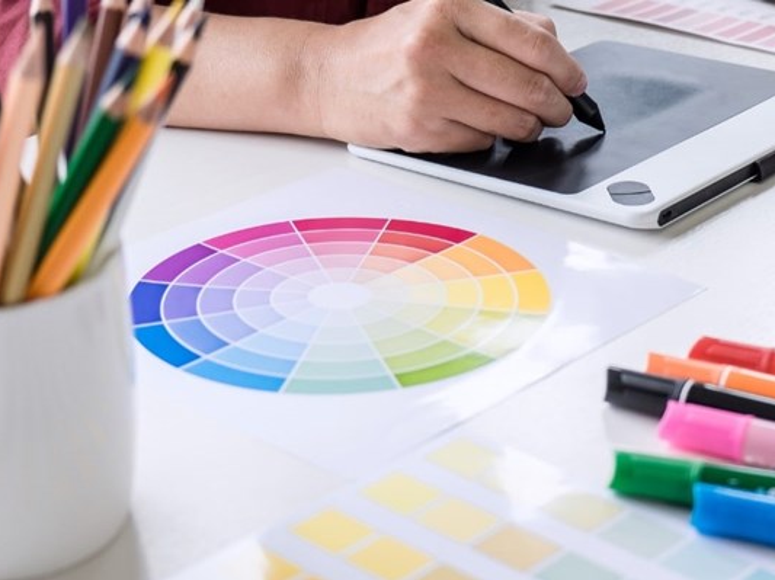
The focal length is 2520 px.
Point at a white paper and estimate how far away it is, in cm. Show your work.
Location: (425, 406)
Edges: (137, 358), (694, 291)
Apparent size = sqrt((694 - 137)**2 + (358 - 291)**2) = 561 px
Real size ~ 21.2 cm
Depth = focal length * real size / apparent size = 2520 * 21.2 / 561 = 95.2 cm
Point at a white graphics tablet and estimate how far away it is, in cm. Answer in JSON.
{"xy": [659, 138], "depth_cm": 114.3}
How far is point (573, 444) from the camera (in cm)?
89.5
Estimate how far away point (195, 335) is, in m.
0.965
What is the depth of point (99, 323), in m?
0.806
